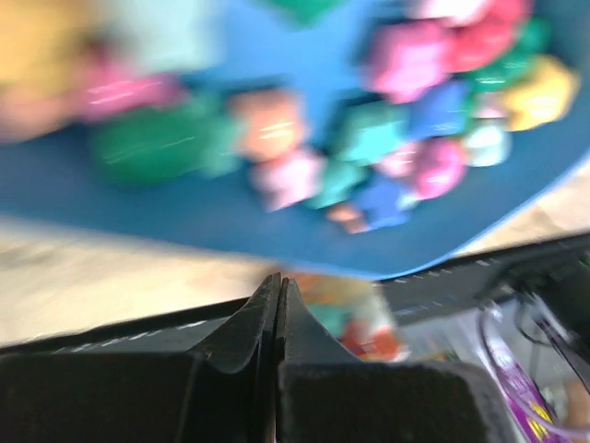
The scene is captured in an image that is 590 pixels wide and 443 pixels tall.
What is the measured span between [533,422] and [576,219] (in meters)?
0.49

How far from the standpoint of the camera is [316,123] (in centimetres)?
12.2

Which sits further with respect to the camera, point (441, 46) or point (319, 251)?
point (319, 251)

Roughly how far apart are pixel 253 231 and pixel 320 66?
0.06 meters

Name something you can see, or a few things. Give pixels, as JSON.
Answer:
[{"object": "oval blue plastic tray", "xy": [185, 208]}]

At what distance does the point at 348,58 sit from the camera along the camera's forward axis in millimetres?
105

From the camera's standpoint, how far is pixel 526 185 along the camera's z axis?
0.14 meters

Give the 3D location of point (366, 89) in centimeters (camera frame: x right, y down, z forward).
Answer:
(2.1, -4.4, 11.7)

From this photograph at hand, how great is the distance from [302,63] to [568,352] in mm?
402

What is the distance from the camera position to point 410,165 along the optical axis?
13.8cm

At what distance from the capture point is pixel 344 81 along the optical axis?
112 mm

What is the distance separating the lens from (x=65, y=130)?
90mm

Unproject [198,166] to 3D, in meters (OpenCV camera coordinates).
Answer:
(-0.030, -0.017, 0.105)

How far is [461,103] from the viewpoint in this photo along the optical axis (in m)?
0.12

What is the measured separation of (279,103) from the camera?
10.5cm

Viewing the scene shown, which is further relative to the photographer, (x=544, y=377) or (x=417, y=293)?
(x=544, y=377)

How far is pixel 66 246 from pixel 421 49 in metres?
0.14

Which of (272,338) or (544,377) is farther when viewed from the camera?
(544,377)
